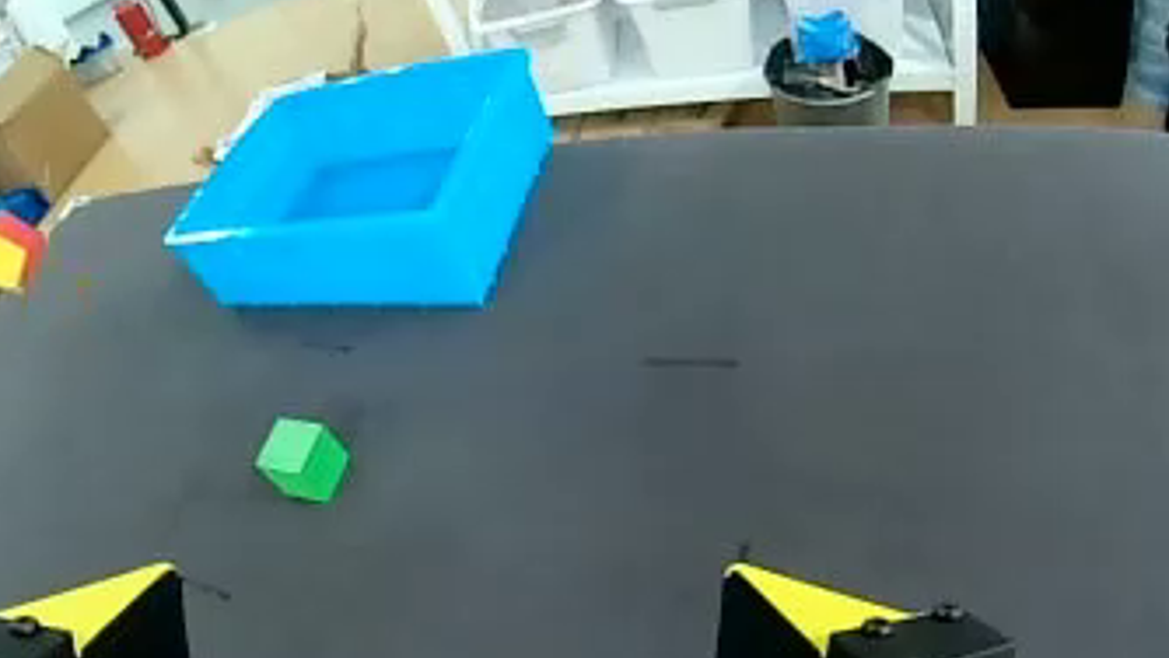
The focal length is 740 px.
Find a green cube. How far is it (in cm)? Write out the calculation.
Pixel: (302, 460)
Edge pixels: (263, 439), (342, 479)
Span in the image = sqrt((342 - 263)**2 + (479 - 439)**2) = 89 px
Real span ~ 4.5 cm
Depth = focal length * real span / span in the image = 740 * 4.5 / 89 = 37.4 cm
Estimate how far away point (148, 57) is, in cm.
386.3
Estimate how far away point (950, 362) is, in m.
0.28
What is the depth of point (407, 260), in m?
0.40
